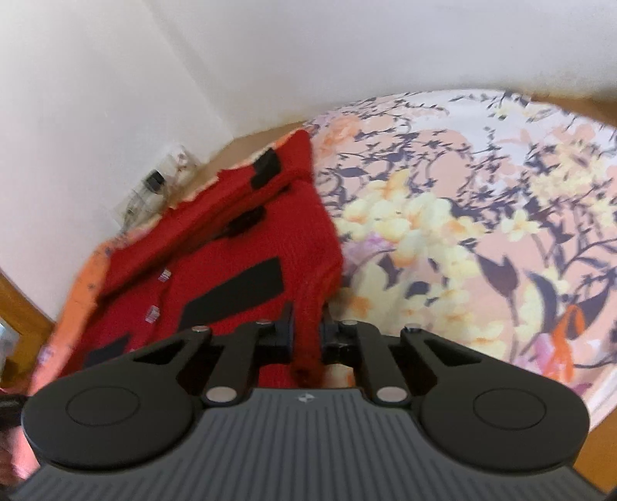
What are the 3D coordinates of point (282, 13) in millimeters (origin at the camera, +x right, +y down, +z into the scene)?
(-52, -439, 422)

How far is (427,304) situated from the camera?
0.560ft

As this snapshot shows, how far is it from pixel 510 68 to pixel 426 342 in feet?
1.42

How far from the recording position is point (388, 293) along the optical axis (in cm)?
19.1

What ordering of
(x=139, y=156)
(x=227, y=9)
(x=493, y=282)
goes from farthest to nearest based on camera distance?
(x=139, y=156) → (x=227, y=9) → (x=493, y=282)

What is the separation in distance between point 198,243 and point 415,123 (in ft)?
1.11

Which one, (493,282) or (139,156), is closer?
(493,282)

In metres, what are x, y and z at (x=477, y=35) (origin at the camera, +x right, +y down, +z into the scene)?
(0.240, -0.296, 0.279)

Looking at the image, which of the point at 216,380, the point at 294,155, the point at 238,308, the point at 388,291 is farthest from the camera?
the point at 294,155

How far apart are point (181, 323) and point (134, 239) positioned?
1.377ft

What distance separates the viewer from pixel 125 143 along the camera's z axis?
2.073 feet

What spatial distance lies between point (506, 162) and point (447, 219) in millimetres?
100

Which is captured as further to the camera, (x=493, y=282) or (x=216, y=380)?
(x=493, y=282)

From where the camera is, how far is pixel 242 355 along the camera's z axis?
0.07 m

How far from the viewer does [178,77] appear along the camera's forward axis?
69.0 centimetres

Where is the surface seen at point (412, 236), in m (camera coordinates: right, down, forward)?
(0.081, -0.005, 0.218)

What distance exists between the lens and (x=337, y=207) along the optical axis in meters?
0.30

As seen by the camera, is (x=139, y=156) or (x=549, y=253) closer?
(x=549, y=253)

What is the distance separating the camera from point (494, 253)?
16.9 cm

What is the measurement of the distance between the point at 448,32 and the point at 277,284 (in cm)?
42.0

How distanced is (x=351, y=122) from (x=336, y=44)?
0.17 meters

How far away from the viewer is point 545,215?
16.3cm

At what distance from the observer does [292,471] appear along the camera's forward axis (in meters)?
0.04
